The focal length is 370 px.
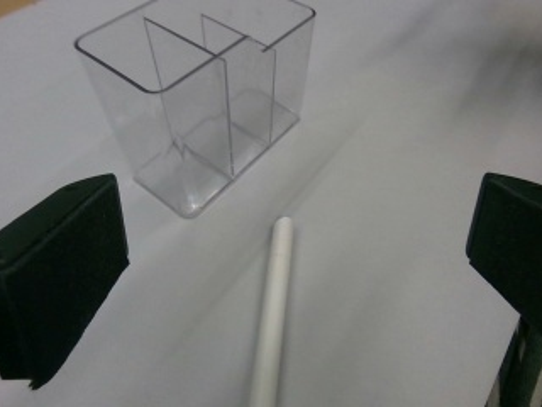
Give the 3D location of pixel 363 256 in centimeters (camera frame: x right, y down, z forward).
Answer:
(5.6, 3.3, 22.4)

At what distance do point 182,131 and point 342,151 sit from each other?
0.136 m

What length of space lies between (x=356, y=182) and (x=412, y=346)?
11.2cm

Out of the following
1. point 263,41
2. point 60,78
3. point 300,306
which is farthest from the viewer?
point 60,78

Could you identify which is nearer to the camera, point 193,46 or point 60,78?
point 193,46

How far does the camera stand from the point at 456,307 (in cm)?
20.7

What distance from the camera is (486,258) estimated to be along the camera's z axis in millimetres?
86

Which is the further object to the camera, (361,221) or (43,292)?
(361,221)

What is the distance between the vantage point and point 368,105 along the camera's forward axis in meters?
0.304

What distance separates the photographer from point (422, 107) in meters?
0.304

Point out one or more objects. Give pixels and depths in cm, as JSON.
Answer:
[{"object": "stick", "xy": [271, 312], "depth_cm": 19.3}, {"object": "organiser", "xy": [200, 94], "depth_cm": 17.5}]

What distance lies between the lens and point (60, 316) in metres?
0.066

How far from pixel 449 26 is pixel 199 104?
327 millimetres

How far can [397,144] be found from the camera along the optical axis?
279mm

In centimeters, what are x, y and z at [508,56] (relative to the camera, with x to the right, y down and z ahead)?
(22.8, -14.0, 34.9)

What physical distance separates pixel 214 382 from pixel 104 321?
69mm

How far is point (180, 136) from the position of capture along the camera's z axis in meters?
0.181

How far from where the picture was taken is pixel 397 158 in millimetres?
271
